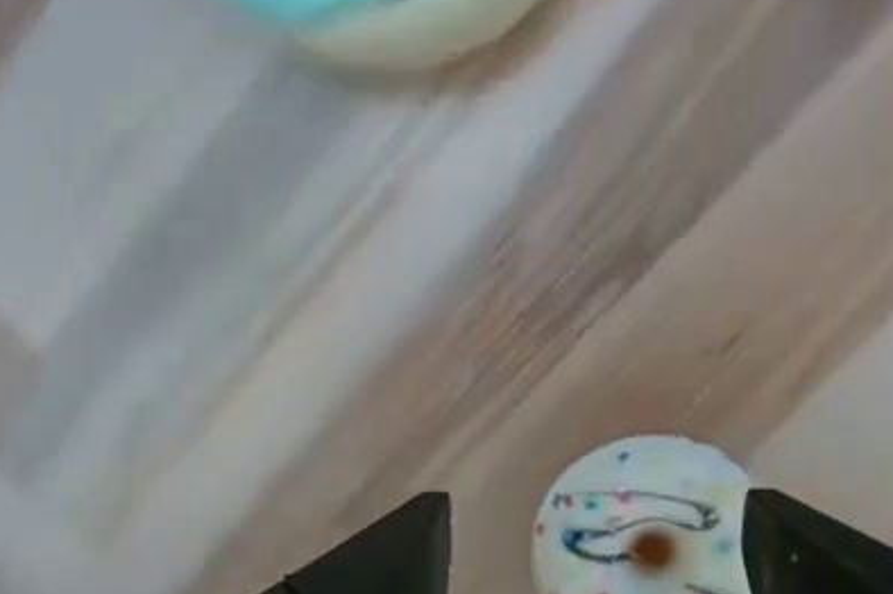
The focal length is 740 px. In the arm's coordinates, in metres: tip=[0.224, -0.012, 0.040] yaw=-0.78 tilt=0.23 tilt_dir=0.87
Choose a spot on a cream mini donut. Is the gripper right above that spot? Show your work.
Cream mini donut: pixel (644, 579)
Where the gripper would land: (590, 472)
Offset right in the image: about 0.011 m
Offset up in the image: about -0.019 m
Image right, in the arm's axes = (cos(yaw), sin(yaw)) = (cos(-0.78), sin(-0.78)) = (0.711, -0.703)
Image up, in the arm's axes = (-sin(yaw), cos(yaw)) = (0.703, 0.711)
Move = offset right * image right + offset up * image up = 0.011 * (0.711, -0.703) + (-0.019) * (0.703, 0.711) = (-0.006, -0.021) m
Goal = tip + move = (0.224, -0.012) + (-0.006, -0.021) = (0.218, -0.033) m
Length of the move = sqrt((-0.006)^2 + (-0.021)^2) = 0.022 m
Lined up (within 0.02 m)? 0.022 >= 0.02, so no
